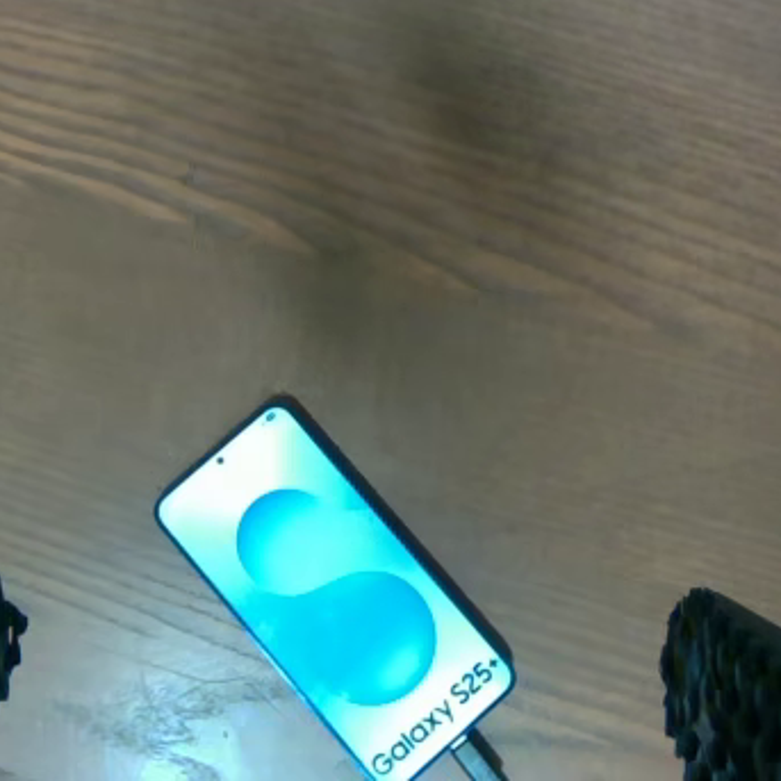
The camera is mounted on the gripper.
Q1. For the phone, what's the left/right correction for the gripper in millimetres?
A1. right: 14

